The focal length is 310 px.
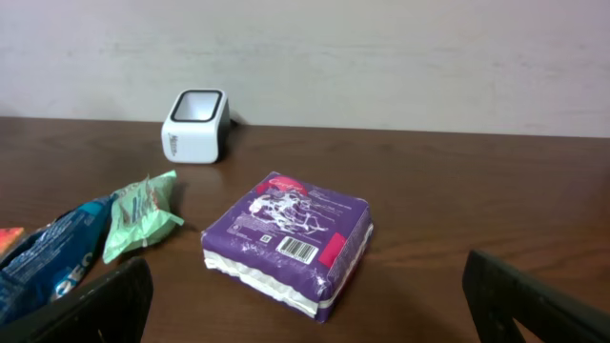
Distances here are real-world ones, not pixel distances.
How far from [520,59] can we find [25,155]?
858 millimetres

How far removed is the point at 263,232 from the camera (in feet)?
0.886

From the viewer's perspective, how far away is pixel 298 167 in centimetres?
48.5

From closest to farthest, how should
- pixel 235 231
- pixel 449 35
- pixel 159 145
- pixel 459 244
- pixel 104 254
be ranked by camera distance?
pixel 235 231
pixel 104 254
pixel 459 244
pixel 449 35
pixel 159 145

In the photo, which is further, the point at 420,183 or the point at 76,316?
the point at 420,183

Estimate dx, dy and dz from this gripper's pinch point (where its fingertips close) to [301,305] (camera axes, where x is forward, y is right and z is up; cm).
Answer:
(16.1, 0.0, -7.7)

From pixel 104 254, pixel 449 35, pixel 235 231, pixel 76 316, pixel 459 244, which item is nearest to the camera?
pixel 76 316

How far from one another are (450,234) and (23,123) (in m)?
0.837

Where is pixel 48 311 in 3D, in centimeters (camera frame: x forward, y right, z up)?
(6.7, -5.5, -3.1)

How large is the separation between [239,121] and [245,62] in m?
0.118

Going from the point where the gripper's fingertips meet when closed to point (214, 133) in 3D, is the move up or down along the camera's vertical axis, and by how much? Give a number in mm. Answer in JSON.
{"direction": "up", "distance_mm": 90}

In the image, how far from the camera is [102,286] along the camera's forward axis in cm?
7.4

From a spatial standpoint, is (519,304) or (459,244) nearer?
(519,304)

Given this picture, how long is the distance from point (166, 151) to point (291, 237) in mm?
316

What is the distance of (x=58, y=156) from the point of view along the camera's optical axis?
0.525 metres

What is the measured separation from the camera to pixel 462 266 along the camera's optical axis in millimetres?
312

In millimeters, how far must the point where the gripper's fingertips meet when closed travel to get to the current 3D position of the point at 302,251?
158

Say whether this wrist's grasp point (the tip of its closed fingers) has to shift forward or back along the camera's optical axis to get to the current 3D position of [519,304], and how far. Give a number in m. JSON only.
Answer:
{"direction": "back", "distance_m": 0.024}

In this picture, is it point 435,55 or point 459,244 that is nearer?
point 459,244

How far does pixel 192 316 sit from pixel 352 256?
15.2 cm

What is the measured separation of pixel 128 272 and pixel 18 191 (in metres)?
0.504

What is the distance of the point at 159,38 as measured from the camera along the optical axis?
55.6 cm

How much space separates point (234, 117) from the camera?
2.040 ft

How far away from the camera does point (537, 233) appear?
35.0 cm

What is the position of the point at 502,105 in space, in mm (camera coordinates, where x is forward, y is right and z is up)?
(552, 361, 117)

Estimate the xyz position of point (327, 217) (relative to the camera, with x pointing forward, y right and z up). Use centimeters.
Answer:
(29.2, 2.4, -4.5)

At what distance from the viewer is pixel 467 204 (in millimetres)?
398
